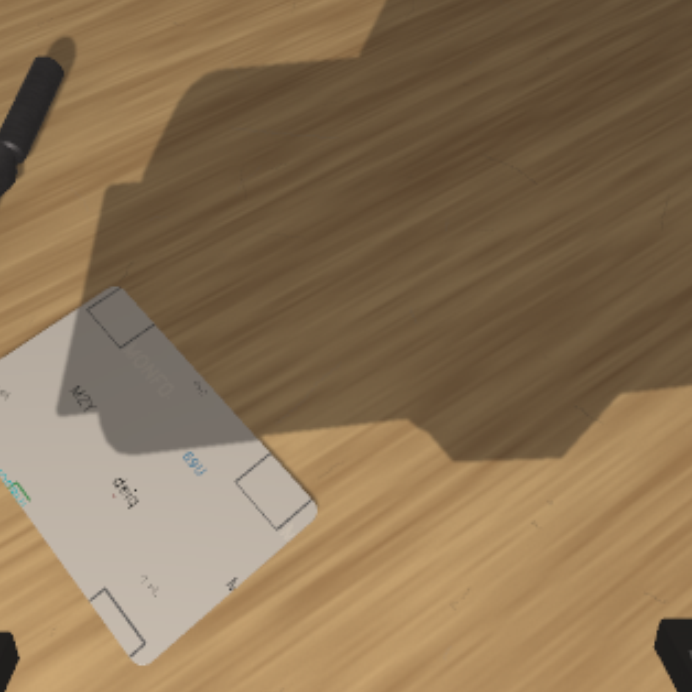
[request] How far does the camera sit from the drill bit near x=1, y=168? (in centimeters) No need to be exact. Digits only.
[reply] 21
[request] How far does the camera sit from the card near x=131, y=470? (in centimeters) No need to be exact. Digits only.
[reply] 18
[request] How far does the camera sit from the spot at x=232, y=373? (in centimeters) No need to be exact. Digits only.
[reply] 19
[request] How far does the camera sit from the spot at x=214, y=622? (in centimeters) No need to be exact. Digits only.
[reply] 17
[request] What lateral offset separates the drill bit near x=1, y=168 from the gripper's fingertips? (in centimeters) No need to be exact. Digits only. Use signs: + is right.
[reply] -10
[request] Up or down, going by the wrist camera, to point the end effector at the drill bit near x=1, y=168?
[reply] up
